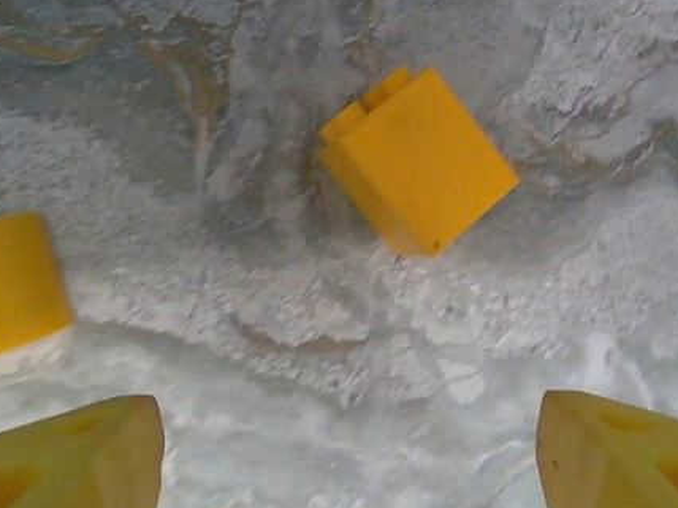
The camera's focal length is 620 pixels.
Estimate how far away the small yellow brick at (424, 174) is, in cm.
16.2
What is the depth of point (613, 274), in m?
0.201
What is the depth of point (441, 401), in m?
0.186
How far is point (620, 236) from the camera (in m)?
0.202
